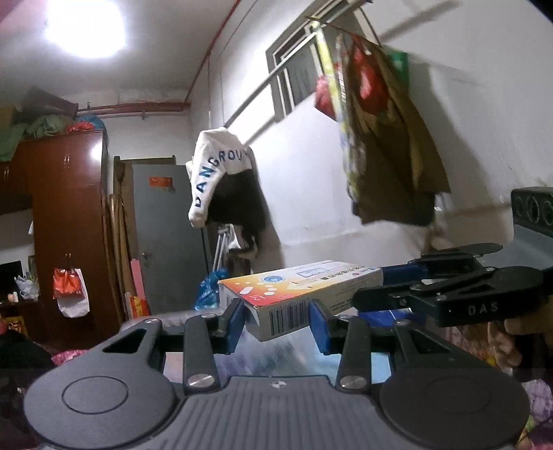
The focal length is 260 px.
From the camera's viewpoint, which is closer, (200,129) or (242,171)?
(242,171)

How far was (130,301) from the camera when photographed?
2281mm

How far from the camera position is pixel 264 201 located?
5.283ft

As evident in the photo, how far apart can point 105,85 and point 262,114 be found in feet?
8.17

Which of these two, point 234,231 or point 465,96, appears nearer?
point 465,96

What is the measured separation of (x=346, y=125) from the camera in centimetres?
62.7

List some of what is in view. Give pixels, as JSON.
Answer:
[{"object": "orange-and-white printed lid", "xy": [297, 294]}]

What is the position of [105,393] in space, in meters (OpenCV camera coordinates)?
(-0.042, 0.036, 0.045)

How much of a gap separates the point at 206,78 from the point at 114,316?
2.66m

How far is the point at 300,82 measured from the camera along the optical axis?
1.26m

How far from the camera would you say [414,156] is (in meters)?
0.57

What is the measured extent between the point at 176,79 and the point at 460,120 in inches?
128.30

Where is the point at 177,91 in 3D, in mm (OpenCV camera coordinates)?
(-1338, -2084, 2857)

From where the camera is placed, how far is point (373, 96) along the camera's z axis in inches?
25.67

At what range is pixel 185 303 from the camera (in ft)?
8.90

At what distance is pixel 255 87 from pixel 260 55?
251 millimetres

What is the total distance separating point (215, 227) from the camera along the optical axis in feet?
9.21

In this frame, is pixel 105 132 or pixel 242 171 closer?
pixel 242 171
